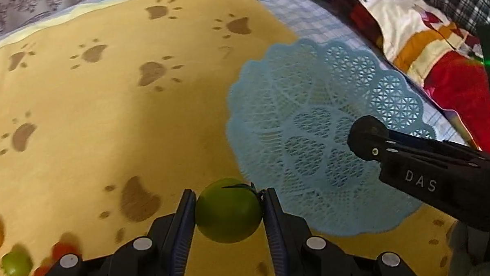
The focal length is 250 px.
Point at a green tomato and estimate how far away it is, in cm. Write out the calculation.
Pixel: (228, 215)
Edge pixels: (212, 182), (241, 240)
Size in the image = √((241 - 212)² + (240 - 182)²) = 65 px
Actual size ≈ 3.0 cm
Distance from the camera = focal length · actual size / size in the image = 250 · 3.0 / 65 = 11.5 cm
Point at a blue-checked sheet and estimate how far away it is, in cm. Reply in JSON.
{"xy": [301, 14], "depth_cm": 42.8}
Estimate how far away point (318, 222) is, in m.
0.184
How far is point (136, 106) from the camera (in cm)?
27.2
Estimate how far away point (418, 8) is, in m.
0.404
